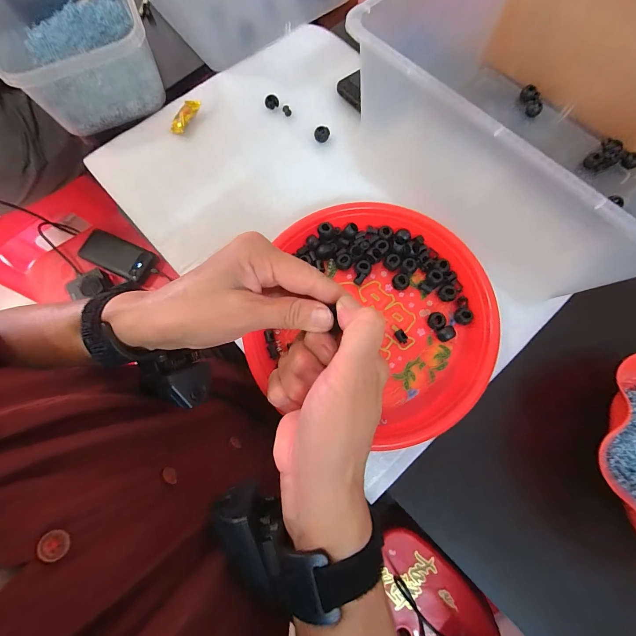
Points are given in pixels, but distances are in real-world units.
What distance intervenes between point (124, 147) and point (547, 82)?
572mm

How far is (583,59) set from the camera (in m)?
0.387

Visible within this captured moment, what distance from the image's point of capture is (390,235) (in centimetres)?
33.5

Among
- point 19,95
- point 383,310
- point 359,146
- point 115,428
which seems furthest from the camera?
point 19,95

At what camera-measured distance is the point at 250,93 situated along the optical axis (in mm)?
408

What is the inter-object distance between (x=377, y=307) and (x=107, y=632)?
0.936 feet

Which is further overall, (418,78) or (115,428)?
(418,78)

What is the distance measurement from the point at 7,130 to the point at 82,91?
1.308 ft

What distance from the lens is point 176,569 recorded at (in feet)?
0.550

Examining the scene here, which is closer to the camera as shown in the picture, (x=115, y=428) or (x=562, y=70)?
(x=115, y=428)

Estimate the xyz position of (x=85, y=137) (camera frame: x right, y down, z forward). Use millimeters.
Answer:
(-303, -237, 403)

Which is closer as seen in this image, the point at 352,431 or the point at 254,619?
the point at 352,431

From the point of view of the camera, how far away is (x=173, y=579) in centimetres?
16.3

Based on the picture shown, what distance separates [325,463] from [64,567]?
0.418 ft

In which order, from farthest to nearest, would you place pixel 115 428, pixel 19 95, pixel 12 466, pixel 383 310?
1. pixel 19 95
2. pixel 383 310
3. pixel 115 428
4. pixel 12 466

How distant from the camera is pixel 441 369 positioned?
30.5 centimetres

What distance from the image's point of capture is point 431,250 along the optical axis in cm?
33.5

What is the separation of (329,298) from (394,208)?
0.610ft

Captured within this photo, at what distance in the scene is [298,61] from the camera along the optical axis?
16.66 inches

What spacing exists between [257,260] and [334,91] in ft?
1.125

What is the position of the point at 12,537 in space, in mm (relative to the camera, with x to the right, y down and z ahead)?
(-134, 96, 135)

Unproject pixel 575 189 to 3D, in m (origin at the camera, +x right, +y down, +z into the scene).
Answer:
(0.163, -0.081, 0.196)

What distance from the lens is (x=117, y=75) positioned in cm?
38.2
